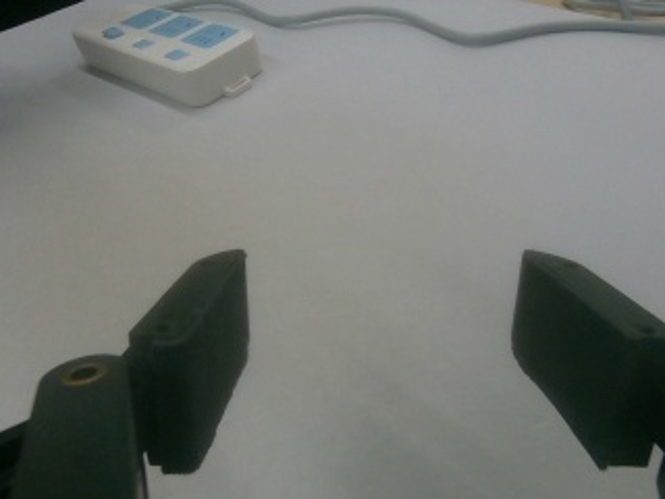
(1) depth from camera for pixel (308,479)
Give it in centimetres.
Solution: about 16.0 centimetres
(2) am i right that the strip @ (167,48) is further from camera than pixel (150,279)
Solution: yes
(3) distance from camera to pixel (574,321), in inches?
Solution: about 3.1 inches
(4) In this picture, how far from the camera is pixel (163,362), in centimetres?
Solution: about 6.5 centimetres
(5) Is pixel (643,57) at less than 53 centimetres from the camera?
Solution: yes
